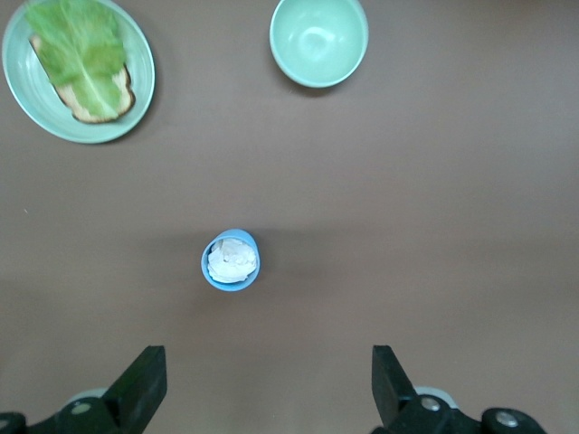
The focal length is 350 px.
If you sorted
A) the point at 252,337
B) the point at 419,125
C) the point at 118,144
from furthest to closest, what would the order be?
the point at 252,337 > the point at 419,125 > the point at 118,144

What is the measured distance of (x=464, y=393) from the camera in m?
0.671

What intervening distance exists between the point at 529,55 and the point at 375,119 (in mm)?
272

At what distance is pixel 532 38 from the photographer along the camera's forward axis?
0.557 m

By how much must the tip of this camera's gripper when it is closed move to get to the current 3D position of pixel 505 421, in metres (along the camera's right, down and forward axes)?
(0.067, -0.008, -0.071)

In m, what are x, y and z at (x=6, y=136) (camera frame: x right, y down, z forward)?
(-0.422, -0.126, 0.514)

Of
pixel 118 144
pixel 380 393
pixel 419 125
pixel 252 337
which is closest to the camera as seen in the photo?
pixel 380 393

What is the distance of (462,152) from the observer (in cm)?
58.2

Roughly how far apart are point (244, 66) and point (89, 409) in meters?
0.513

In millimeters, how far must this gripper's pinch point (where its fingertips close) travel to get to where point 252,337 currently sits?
471

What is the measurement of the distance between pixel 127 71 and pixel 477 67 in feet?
1.767

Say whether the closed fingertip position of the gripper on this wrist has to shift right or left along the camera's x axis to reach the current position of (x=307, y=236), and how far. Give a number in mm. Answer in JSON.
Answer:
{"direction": "right", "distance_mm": 35}

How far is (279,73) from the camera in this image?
0.533 metres

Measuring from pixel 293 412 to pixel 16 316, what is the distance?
499 mm

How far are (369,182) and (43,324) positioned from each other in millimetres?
585

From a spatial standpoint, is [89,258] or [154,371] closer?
[154,371]

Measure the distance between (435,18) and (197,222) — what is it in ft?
1.612

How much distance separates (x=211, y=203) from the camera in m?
0.561

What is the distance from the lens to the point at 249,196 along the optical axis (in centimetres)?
56.4

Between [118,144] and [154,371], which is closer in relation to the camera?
[154,371]

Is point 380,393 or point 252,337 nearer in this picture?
point 380,393

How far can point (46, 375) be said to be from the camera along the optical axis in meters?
0.588

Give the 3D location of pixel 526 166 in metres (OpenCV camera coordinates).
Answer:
(0.403, -0.093, 0.597)

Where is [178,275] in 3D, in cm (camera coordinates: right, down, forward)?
(-18.8, 9.0, 57.8)

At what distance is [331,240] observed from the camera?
0.590 meters

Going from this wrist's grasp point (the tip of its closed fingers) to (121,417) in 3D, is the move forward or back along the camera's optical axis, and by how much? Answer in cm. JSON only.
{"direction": "back", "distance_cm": 5.0}

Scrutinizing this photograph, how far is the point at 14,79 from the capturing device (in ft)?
1.587
